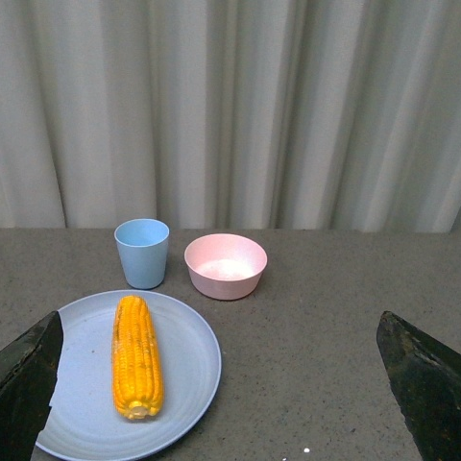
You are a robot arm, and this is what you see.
[request] how wide would u say the corn at pixel <136, 369> is
Answer in centimetres. Answer in JSON.
[reply] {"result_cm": 4.6}
[request] I need the width of the bowl at pixel <226, 263>. Answer in centimetres. Answer in JSON.
[reply] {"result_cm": 11.2}
[request] which one closer to camera, the corn at pixel <136, 369> or the cup at pixel <145, 273>? Answer in JSON.
[reply] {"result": "corn"}
[request] How far is the bowl at pixel <226, 263> from where the picture was taken, in centimetres? Answer in JSON.
[reply] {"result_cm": 60.6}
